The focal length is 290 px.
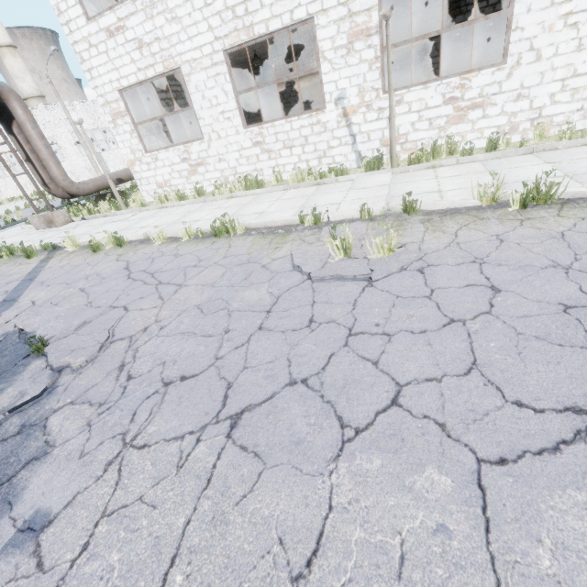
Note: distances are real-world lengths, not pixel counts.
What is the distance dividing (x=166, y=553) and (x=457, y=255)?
3.98m

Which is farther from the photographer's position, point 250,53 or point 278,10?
point 250,53

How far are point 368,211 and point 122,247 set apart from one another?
612 centimetres

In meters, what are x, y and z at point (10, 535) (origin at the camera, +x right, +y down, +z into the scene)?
(-1.90, 1.62, 1.97)

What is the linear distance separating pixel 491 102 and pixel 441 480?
9423 millimetres

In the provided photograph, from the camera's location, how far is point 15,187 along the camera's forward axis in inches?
1479

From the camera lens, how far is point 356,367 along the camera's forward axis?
2.54 m

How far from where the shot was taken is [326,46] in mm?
7980

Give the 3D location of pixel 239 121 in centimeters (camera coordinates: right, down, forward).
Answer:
(-179, -574, 979)

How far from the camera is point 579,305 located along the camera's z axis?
2.58m

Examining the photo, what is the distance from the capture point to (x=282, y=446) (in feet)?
6.83

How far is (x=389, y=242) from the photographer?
157 inches

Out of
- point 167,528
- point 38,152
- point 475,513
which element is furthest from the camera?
point 38,152

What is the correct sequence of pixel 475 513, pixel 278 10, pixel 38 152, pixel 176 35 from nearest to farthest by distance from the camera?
pixel 475 513 → pixel 278 10 → pixel 176 35 → pixel 38 152

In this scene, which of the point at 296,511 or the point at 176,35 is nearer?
the point at 296,511

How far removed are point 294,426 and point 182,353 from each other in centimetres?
164

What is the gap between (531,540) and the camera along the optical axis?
4.63 ft

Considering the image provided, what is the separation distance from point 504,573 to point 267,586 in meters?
1.12

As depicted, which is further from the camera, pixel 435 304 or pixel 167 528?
pixel 435 304

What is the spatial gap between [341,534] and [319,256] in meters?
3.51

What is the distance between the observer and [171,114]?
1041 cm

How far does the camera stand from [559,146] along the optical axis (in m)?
6.47

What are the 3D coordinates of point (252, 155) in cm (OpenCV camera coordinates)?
(-143, -484, 1029)
